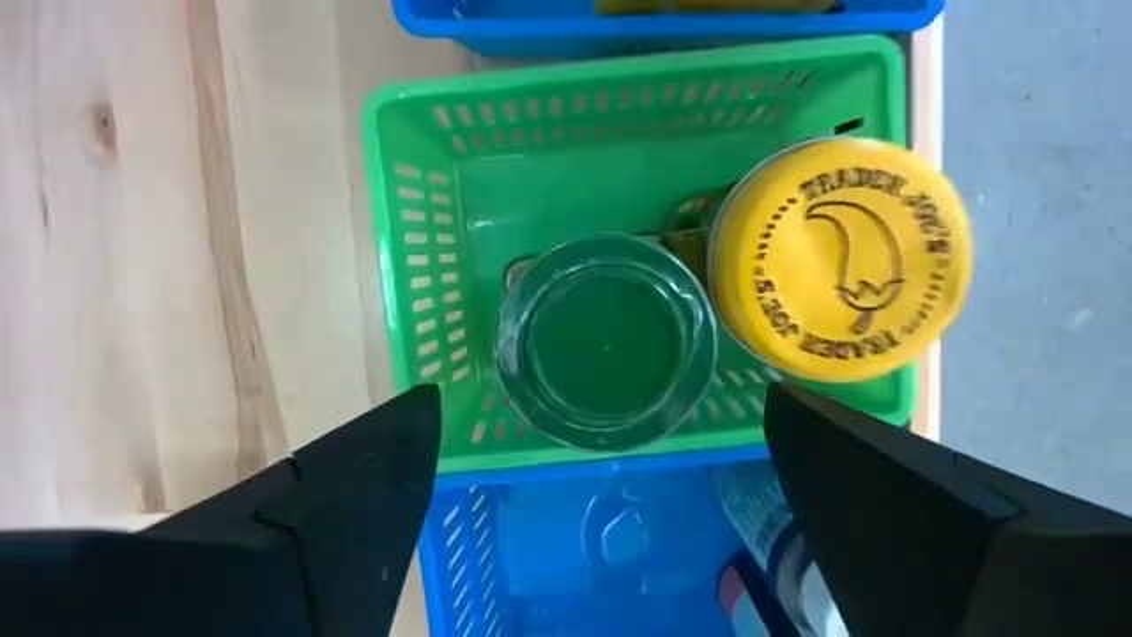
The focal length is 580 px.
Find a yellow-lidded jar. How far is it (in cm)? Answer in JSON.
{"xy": [842, 260], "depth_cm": 11.2}
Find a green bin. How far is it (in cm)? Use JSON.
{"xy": [411, 211], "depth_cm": 17.7}
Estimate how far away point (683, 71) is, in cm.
16.0
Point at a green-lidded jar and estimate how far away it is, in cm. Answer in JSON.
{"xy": [604, 340], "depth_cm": 11.5}
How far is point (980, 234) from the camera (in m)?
1.030
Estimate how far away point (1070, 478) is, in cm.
107.3
